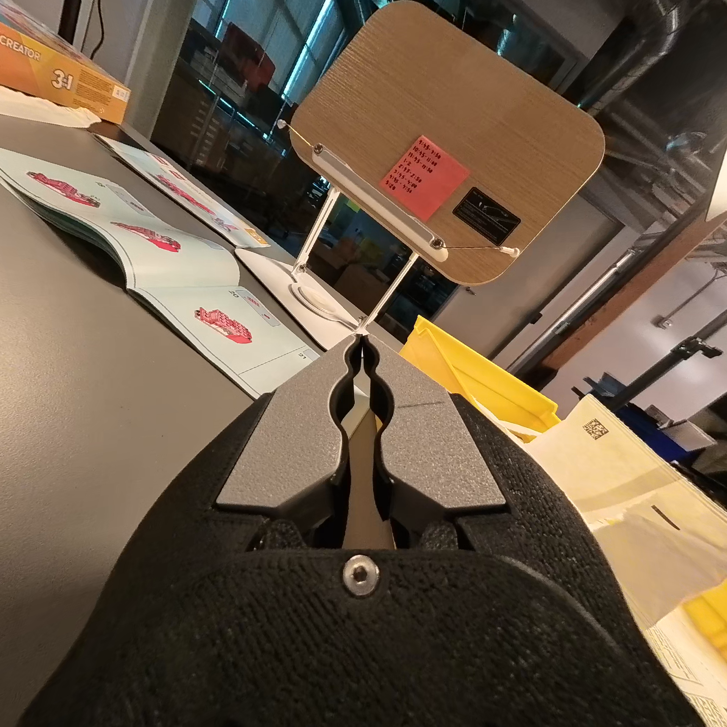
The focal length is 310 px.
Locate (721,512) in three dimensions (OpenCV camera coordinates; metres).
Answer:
(0.193, 0.080, 0.165)

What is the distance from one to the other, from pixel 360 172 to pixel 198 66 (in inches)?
154.07

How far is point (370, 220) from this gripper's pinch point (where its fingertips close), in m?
4.383

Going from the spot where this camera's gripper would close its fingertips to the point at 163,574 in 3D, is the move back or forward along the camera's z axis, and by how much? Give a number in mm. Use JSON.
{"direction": "back", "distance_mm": 99}

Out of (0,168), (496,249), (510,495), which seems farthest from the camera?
(496,249)

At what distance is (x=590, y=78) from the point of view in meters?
2.349

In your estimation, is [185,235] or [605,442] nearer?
[605,442]

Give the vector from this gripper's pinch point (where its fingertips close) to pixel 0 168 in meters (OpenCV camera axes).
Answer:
(-0.283, -0.139, 0.085)

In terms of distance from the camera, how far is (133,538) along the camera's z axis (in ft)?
0.194

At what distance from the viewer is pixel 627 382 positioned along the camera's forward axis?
163.90 inches

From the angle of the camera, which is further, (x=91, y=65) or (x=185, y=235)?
(x=91, y=65)

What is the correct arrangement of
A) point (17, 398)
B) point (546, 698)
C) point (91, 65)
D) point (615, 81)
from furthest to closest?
1. point (615, 81)
2. point (91, 65)
3. point (17, 398)
4. point (546, 698)

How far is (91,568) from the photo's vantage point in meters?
0.104

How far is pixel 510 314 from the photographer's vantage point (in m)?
3.855

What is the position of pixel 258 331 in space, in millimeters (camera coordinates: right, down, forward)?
(-100, -30, 289)

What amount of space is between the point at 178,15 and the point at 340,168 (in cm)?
370.0

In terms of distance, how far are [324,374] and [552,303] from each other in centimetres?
433.6

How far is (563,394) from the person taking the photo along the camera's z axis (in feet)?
13.358

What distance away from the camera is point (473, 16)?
275.1cm

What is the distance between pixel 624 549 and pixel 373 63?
1.787 feet

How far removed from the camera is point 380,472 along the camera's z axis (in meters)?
0.074

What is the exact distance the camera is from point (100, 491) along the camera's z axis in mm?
122

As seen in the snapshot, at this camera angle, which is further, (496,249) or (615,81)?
(615,81)

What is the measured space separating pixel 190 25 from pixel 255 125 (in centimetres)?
93.3

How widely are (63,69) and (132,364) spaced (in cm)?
51.3

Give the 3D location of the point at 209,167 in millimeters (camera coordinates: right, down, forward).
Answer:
(-1718, -2187, 3404)

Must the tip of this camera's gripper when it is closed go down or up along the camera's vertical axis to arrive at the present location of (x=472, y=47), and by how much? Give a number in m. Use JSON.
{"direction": "up", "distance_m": 0.368}
